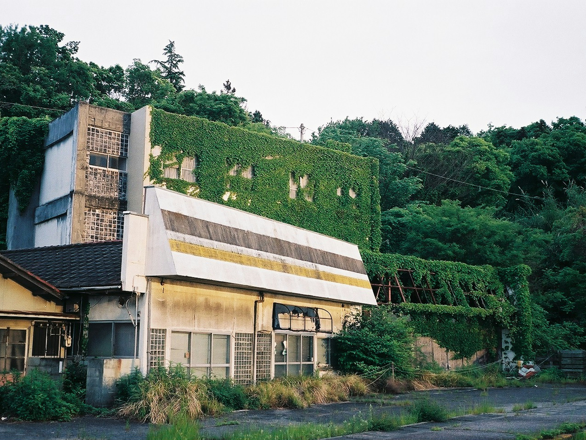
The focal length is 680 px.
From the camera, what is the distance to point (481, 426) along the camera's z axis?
15.8 meters

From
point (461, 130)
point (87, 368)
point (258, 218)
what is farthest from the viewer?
point (461, 130)

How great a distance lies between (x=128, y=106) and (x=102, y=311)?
32.0 meters

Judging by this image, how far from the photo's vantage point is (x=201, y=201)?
20.8 m

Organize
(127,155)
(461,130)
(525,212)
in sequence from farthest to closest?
(461,130), (525,212), (127,155)

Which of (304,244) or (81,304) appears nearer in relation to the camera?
(81,304)

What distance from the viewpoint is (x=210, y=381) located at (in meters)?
19.3

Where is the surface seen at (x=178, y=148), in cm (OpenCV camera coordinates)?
(-607, -376, 3594)

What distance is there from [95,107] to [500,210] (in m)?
39.0

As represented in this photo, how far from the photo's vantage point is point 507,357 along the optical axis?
39.2 m

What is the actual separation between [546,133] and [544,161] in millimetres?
6311

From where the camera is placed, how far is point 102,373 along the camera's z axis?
57.2 feet

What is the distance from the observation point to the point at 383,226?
49.9 m

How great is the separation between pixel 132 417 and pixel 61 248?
802 cm

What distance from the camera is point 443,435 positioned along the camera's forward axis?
1396cm

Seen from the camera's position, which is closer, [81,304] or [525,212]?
[81,304]

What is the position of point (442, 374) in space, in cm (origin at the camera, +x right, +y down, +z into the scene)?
(656, 674, 2973)

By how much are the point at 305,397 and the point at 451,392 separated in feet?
28.5

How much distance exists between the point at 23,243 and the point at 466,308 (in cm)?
2489

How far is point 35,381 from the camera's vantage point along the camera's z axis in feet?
51.9

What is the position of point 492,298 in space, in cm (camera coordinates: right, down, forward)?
(1144, 450, 3892)

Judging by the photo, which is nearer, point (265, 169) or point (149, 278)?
point (149, 278)

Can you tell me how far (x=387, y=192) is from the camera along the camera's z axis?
55.4 meters
